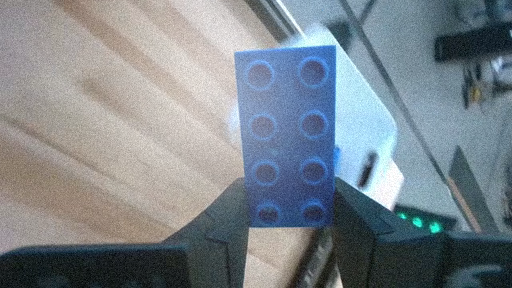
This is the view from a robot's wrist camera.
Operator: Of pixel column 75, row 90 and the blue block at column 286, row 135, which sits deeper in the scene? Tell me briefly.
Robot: Pixel column 75, row 90 sits farther back.
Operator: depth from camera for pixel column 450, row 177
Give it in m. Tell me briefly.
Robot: It's roughly 3.050 metres from the lens.
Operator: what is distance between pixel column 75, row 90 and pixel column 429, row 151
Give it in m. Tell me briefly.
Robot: Straight line: 3.240 metres.
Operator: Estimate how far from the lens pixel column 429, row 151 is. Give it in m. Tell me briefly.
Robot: I'd estimate 2.777 metres.
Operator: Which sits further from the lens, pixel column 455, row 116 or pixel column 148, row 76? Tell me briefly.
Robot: Pixel column 455, row 116 is more distant.
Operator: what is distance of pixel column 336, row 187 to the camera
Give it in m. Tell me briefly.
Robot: I'd say 0.094 metres.
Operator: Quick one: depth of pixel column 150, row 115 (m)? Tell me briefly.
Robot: Roughly 0.242 metres from the viewpoint.
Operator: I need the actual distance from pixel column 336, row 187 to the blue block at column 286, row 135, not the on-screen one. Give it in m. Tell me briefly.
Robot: About 0.027 metres apart.
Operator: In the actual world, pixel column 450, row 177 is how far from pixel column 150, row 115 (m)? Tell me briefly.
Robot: Best guess: 3.687 metres.
